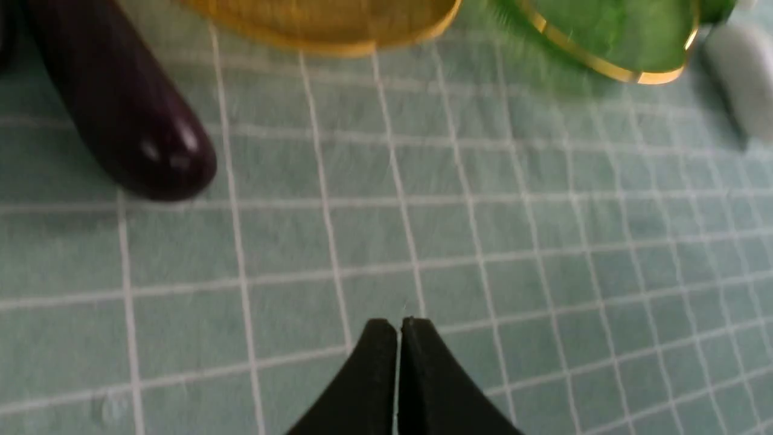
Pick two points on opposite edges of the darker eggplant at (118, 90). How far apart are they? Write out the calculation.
Physical span ~ 3.9 cm
Opposite edges: (74, 121), (158, 63)
Span in the image = sqrt((158 - 74)**2 + (121 - 63)**2) = 102 px
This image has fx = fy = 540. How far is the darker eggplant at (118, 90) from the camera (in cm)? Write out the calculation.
Distance = focal length * physical span / span in the image = 540 * 3.9 / 102 = 20.6 cm
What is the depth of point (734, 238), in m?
0.474
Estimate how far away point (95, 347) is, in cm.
21.4
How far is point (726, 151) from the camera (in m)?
0.504
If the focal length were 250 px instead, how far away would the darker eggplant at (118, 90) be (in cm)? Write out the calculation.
Distance = focal length * physical span / span in the image = 250 * 3.9 / 102 = 9.6 cm
